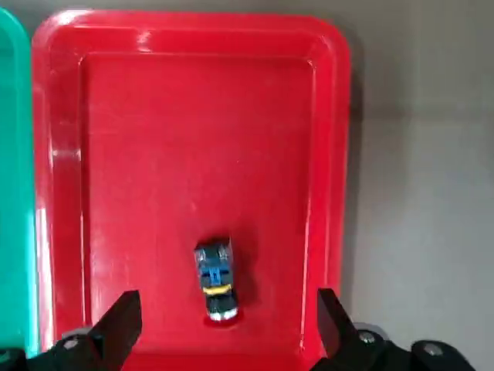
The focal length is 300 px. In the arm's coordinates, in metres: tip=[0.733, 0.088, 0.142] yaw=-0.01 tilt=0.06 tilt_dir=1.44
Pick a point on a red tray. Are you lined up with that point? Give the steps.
Red tray: at (187, 127)
Going straight down, the gripper lands at: (238, 236)
Offset right in the picture ≈ -0.045 m
Offset up in the picture ≈ 0.103 m
Picture right, in the arm's axes = (cos(yaw), sin(yaw)) = (cos(-0.01), sin(-0.01)) = (1.000, -0.010)
Picture up, in the arm's axes = (-sin(yaw), cos(yaw)) = (0.010, 1.000)
Move = offset right * picture right + offset up * picture up = -0.045 * (1.000, -0.010) + 0.103 * (0.010, 1.000) = (-0.044, 0.103) m
Goal = tip + move = (0.733, 0.088) + (-0.044, 0.103) = (0.689, 0.191) m
Distance to move = sqrt((-0.044)^2 + 0.103^2) = 0.112 m
Lined up (within 0.02 m)? 0.112 >= 0.02, so no
